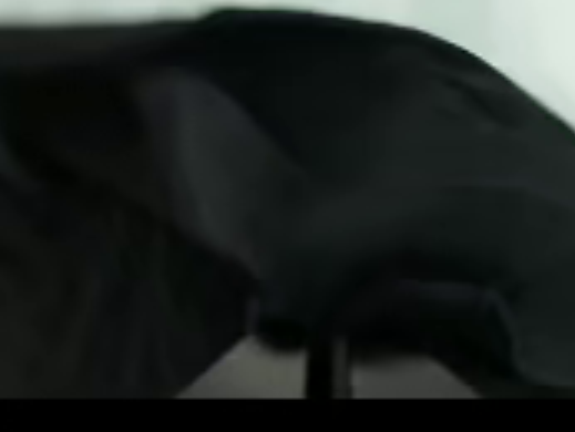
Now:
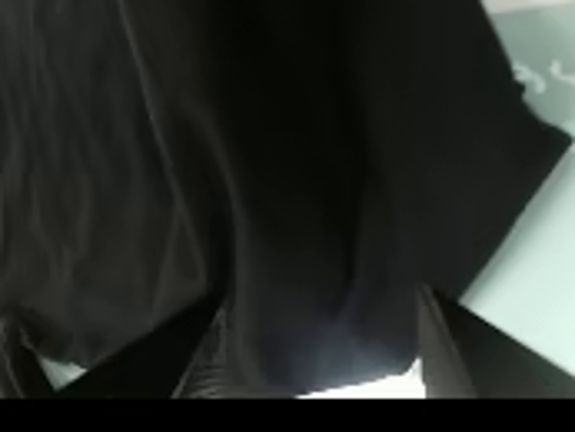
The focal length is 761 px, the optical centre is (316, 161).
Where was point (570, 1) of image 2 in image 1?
out of view
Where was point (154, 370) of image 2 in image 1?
on the gripper
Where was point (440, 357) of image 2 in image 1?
on the gripper
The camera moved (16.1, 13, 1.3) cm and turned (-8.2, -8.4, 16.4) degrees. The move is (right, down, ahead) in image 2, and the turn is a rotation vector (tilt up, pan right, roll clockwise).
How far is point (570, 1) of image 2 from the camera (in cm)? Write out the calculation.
In image 1: out of view, so can't triangulate
Estimated depth ≈ 19.7 cm
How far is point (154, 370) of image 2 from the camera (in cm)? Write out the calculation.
In image 1: it moves with the camera, so can't triangulate
Estimated depth ≈ 14.0 cm
